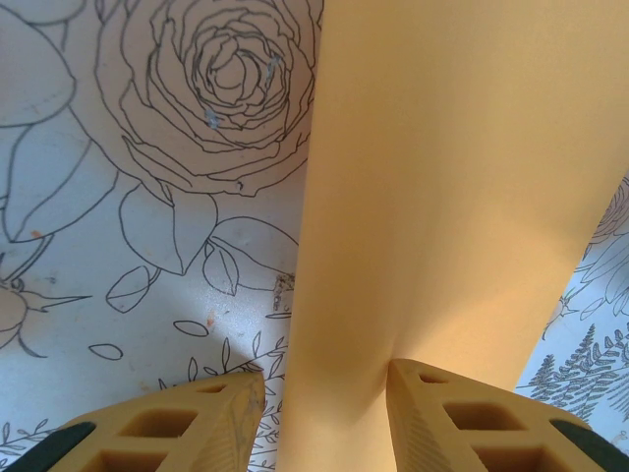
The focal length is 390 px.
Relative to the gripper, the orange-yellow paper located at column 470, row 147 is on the right.
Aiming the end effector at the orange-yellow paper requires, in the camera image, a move up.
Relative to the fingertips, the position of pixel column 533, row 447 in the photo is lower.
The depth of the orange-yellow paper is 3.0 in.
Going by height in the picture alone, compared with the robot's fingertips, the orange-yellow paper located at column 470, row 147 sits higher.
